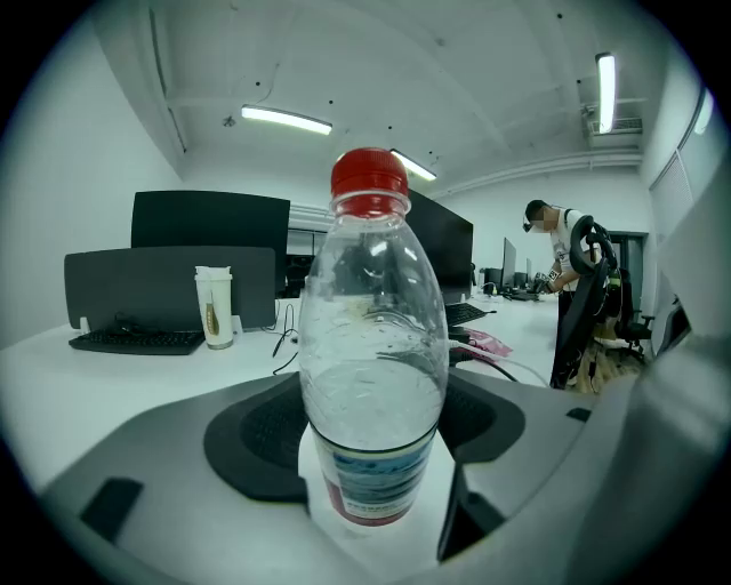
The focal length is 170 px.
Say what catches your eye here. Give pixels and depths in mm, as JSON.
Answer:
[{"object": "bottle", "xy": [372, 366], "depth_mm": 51}]

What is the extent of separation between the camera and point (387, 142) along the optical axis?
8.478ft

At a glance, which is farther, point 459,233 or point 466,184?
point 466,184

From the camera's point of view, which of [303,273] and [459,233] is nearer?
[459,233]

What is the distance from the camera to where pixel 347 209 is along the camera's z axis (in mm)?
63

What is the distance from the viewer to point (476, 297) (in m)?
1.200

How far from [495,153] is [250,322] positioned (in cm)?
441.4

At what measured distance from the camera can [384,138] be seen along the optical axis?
2.502 meters

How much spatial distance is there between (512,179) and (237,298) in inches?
166.02

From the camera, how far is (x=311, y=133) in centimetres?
222.0

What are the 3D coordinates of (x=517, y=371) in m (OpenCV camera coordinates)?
(0.302, 0.165, 0.260)

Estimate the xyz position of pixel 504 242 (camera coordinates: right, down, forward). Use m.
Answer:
(0.990, -0.337, 1.027)

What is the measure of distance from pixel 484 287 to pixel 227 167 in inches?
158.17

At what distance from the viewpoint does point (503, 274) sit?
3.413ft

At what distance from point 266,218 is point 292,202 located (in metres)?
2.602

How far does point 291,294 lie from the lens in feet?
8.506

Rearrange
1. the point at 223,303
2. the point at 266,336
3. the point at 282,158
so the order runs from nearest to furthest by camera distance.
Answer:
the point at 223,303
the point at 266,336
the point at 282,158

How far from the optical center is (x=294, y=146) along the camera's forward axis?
245.5 cm
